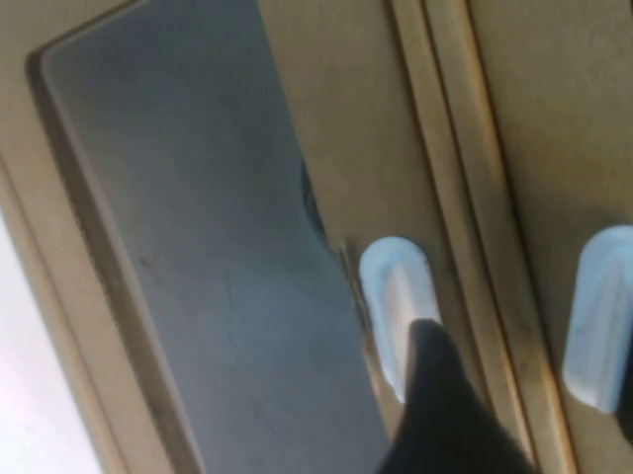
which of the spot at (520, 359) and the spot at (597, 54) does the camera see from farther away the spot at (520, 359)
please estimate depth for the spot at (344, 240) approx. 0.138 m
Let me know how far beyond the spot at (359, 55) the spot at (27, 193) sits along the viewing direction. approx. 0.055 m
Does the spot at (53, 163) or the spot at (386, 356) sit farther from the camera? the spot at (53, 163)
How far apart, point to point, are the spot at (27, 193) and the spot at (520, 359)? approx. 0.144 m
